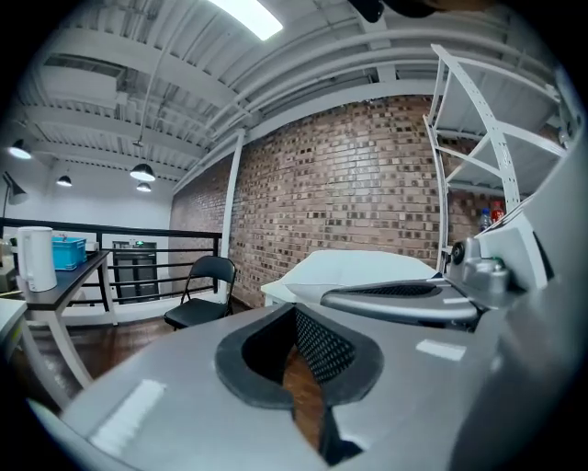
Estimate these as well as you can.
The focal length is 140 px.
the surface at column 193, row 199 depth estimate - 304.9 cm
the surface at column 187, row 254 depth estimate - 267.1 cm
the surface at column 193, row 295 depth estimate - 157.4 cm
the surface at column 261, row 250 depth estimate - 153.3 cm
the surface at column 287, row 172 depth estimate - 140.0 cm
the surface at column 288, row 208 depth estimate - 135.7 cm
